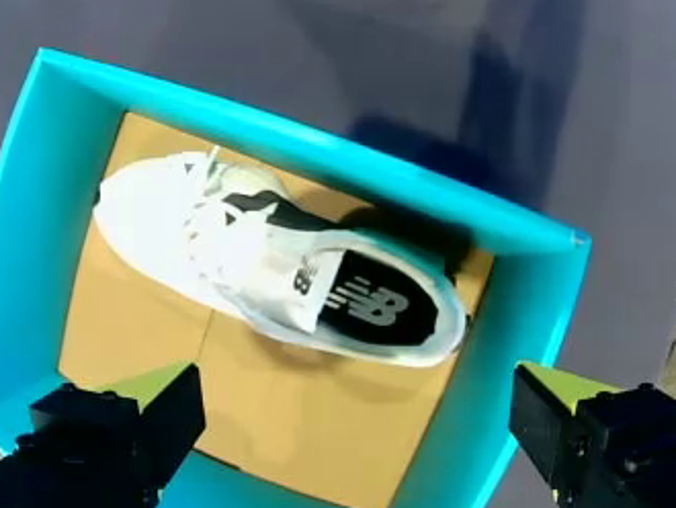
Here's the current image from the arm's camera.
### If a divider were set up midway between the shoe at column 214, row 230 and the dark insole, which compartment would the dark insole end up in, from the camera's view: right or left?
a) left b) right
b)

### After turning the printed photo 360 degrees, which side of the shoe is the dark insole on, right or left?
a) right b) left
a)

